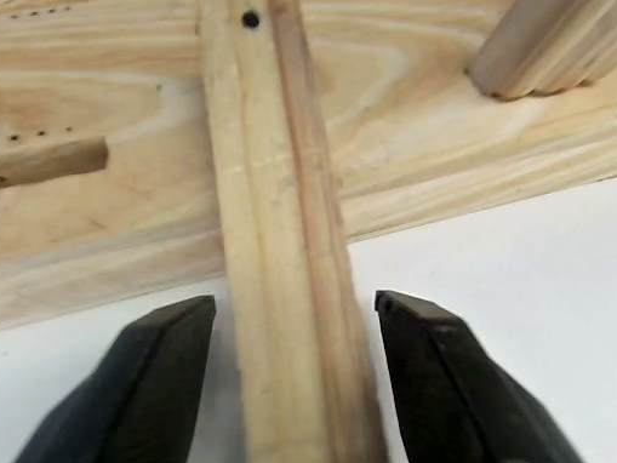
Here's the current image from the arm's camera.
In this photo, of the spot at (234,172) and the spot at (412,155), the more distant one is the spot at (412,155).
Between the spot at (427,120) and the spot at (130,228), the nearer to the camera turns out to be the spot at (130,228).
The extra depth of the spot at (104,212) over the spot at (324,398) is 3 cm.
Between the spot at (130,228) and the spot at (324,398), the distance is 7 cm.
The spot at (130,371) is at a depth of 6 cm.
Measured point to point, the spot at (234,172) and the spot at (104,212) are 4 cm apart.
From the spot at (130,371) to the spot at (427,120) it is 12 cm.
